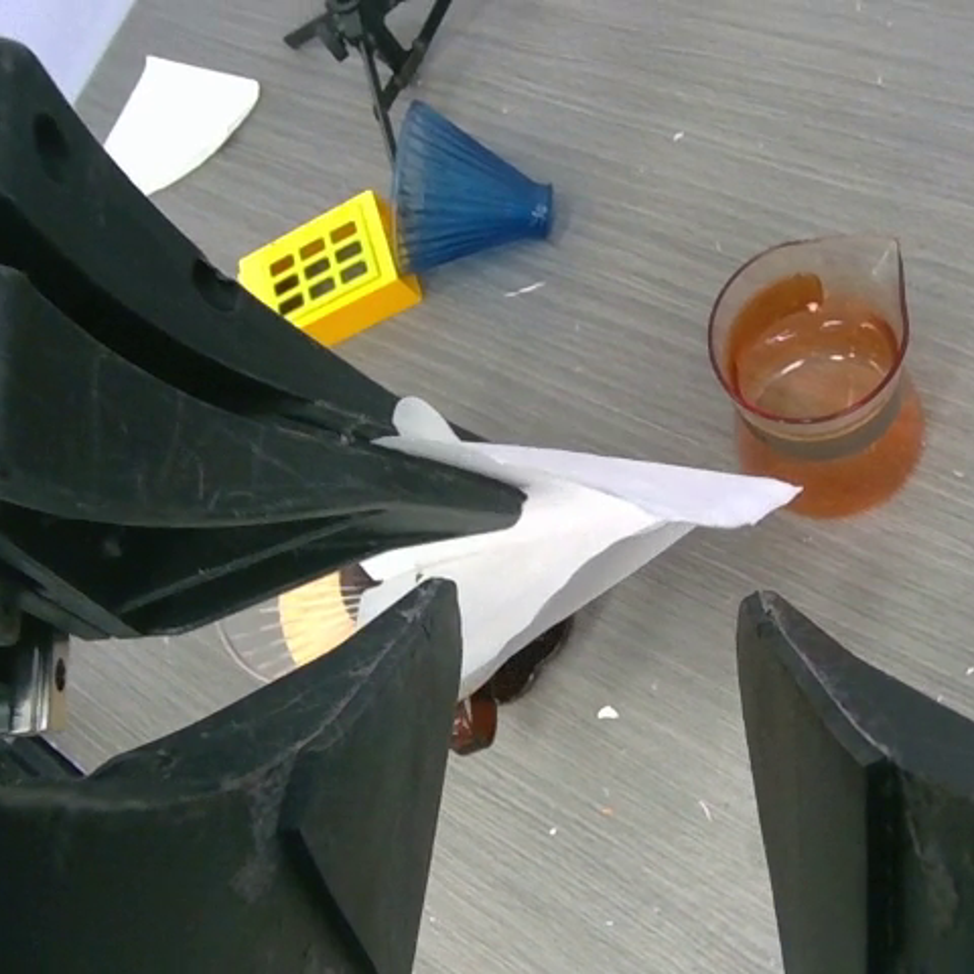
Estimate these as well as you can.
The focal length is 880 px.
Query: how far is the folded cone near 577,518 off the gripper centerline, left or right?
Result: 5 millimeters left
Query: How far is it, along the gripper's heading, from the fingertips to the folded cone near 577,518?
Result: Approx. 34 millimeters
